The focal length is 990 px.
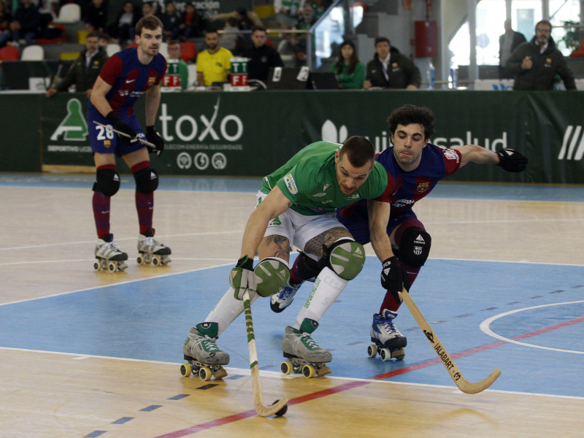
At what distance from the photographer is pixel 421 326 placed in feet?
17.7

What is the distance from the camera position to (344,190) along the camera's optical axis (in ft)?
17.8

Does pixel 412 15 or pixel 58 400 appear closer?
pixel 58 400

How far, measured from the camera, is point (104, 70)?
30.4 feet

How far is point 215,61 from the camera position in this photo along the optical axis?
1799cm

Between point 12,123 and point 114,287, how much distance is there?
11.3 meters

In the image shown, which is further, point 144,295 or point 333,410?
point 144,295

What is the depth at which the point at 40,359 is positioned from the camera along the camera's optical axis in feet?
19.4

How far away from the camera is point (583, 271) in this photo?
8784 mm

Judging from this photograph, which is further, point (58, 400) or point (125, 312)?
point (125, 312)

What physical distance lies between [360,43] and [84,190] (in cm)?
801

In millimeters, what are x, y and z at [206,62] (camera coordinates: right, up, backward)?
(-1562, 2852, -18096)

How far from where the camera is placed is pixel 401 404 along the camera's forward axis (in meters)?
4.93

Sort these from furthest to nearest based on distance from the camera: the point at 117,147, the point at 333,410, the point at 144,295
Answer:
the point at 117,147, the point at 144,295, the point at 333,410

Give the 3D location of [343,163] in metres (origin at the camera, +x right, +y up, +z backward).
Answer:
(0.27, 0.30, -5.27)

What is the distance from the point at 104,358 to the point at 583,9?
12.9 metres

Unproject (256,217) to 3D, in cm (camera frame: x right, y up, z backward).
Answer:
(-19, 1, -530)

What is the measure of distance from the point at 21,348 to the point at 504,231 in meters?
6.66

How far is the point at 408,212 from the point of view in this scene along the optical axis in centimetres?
669

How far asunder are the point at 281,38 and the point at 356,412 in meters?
15.7

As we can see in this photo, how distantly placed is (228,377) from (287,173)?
1229 mm

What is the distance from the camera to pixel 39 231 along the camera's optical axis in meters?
11.8

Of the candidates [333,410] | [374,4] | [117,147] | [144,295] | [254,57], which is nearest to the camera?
[333,410]
